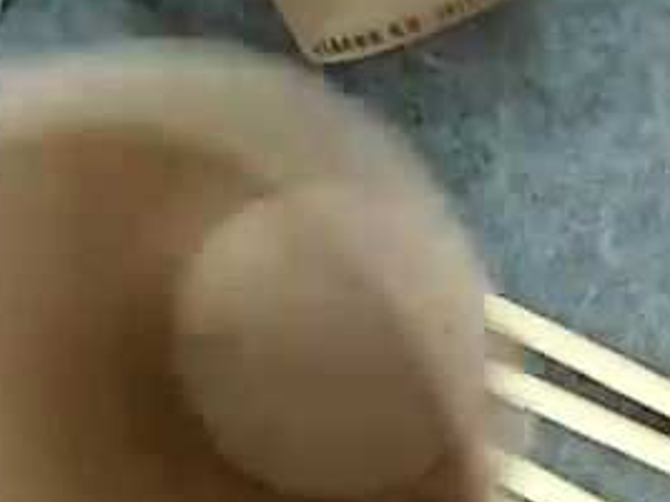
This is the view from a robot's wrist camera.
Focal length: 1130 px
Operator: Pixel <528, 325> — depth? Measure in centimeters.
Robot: 19.1 centimeters
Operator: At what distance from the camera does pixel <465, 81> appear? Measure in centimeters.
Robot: 20.0 centimeters
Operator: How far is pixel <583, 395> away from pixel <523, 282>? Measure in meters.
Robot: 0.022 meters
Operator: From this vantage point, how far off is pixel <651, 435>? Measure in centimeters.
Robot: 18.5 centimeters
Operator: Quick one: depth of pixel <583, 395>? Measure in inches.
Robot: 7.5 inches
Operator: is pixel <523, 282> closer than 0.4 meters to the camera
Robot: yep
